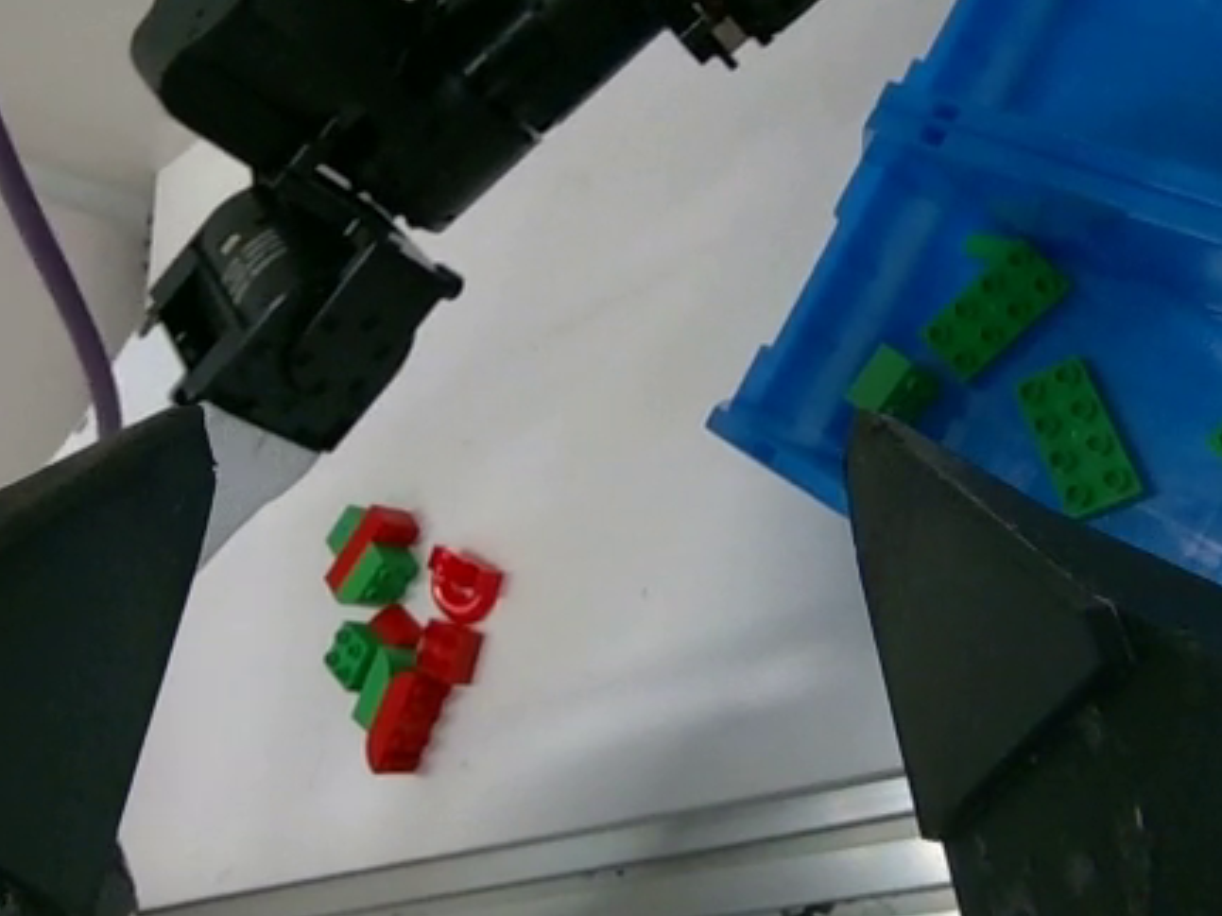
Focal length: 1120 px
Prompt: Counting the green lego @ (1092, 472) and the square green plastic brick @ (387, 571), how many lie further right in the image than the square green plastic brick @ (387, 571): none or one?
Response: one

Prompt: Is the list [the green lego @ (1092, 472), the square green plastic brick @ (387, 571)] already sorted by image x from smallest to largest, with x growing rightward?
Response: no

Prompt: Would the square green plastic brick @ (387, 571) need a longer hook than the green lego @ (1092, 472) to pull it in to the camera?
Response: yes

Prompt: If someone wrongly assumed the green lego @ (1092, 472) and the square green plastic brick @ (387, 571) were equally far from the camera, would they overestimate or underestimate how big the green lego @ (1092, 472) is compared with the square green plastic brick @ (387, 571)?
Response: overestimate

